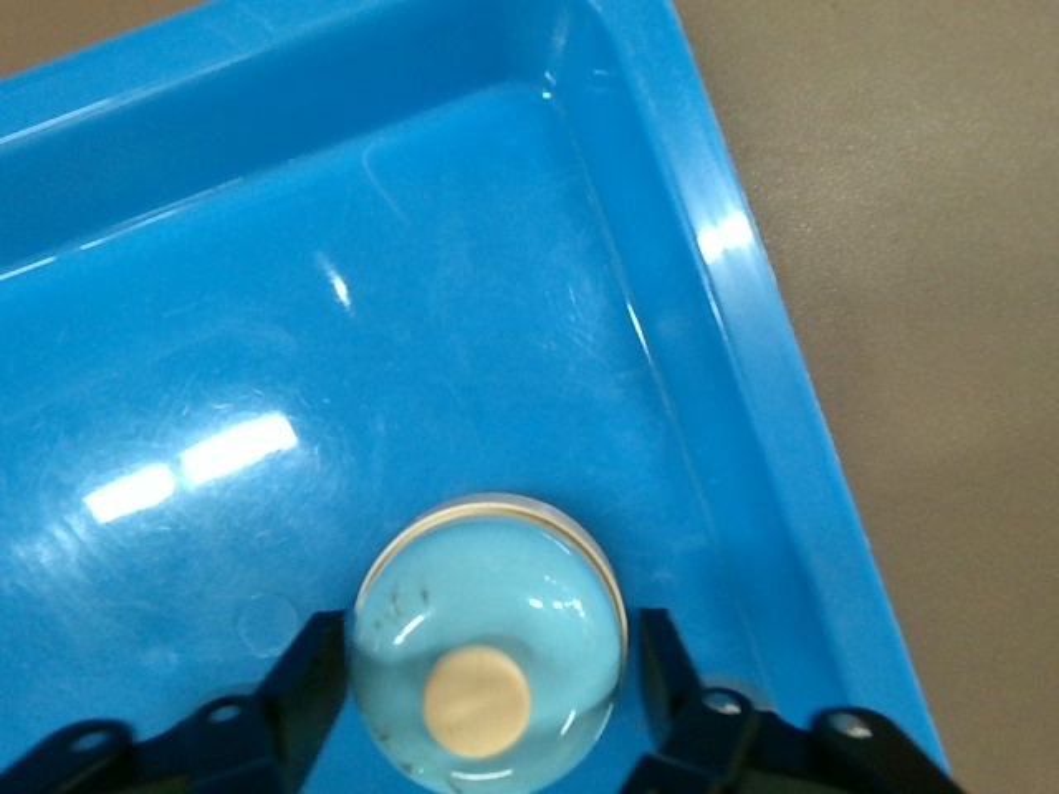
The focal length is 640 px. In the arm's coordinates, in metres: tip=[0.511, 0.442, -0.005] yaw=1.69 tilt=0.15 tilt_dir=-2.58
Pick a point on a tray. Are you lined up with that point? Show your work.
Tray: at (197, 397)
Spot straight below the gripper: (491, 632)
Gap right in the image: about -0.073 m
Gap up in the image: about 0.061 m
Image right, in the arm's axes = (cos(yaw), sin(yaw)) = (cos(1.69), sin(1.69)) = (-0.119, 0.993)
Image up, in the arm's axes = (-sin(yaw), cos(yaw)) = (-0.993, -0.119)
Move = gap right * image right + gap up * image up = -0.073 * (-0.119, 0.993) + 0.061 * (-0.993, -0.119) = (-0.052, -0.080) m
Goal = tip + move = (0.511, 0.442) + (-0.052, -0.080) = (0.459, 0.362) m
Length of the move = sqrt((-0.052)^2 + (-0.080)^2) = 0.095 m
Lined up (within 0.02 m)? 0.095 >= 0.02, so no
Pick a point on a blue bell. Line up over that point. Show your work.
Blue bell: at (487, 639)
Spot straight below the gripper: (491, 632)
Gap right in the image: about 0.006 m
Gap up in the image: about 0.015 m
Image right, in the arm's axes = (cos(yaw), sin(yaw)) = (cos(1.69), sin(1.69)) = (-0.119, 0.993)
Image up, in the arm's axes = (-sin(yaw), cos(yaw)) = (-0.993, -0.119)
Move = gap right * image right + gap up * image up = 0.006 * (-0.119, 0.993) + 0.015 * (-0.993, -0.119) = (-0.016, 0.004) m
Goal = tip + move = (0.511, 0.442) + (-0.016, 0.004) = (0.495, 0.446) m
Length of the move = sqrt((-0.016)^2 + 0.004^2) = 0.016 m
Already lined up (within 0.02 m)? 0.016 < 0.02, so yes
